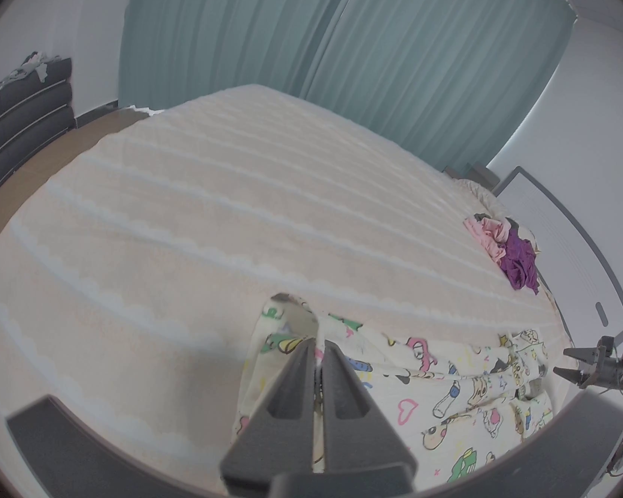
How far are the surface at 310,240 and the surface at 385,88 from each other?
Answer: 57 inches
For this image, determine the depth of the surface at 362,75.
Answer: 39 inches
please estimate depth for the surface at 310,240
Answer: 9 inches
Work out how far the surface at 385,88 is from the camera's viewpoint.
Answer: 41 inches
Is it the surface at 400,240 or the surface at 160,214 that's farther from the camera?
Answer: The surface at 400,240
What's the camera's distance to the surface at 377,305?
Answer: 8 inches
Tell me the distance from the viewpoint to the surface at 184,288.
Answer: 6 inches
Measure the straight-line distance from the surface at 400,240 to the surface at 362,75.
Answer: 52 inches
